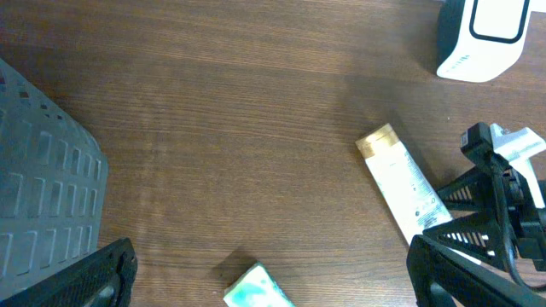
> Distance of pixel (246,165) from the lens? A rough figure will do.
Around 36 cm.
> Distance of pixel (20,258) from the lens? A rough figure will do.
Around 18 cm.
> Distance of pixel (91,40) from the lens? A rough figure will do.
Around 37 cm.
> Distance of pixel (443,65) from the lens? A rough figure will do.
Around 39 cm.
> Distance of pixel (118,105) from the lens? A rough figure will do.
Around 36 cm.
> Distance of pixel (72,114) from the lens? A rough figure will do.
Around 35 cm.
